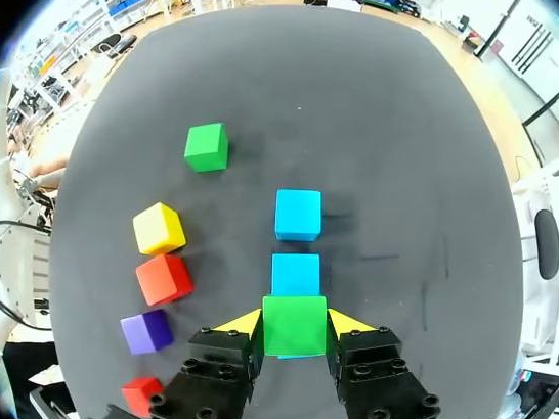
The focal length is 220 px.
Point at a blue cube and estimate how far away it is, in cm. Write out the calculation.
Position in the image: (297, 205)
Edge pixels: (275, 215), (320, 215)
Size in pixels = 320 - 275 = 45 px
Physical size ~ 3.0 cm
Distance from the camera = focal length * physical size / size in pixels = 220 * 3.0 / 45 = 14.7 cm
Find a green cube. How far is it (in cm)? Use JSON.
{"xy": [294, 320], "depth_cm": 9.4}
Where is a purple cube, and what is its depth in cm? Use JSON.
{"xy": [146, 330], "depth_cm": 11.5}
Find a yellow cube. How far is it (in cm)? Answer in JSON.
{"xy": [158, 228], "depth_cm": 13.2}
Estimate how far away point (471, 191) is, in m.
0.194
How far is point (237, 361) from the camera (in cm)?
6.2
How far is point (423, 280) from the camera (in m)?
0.169
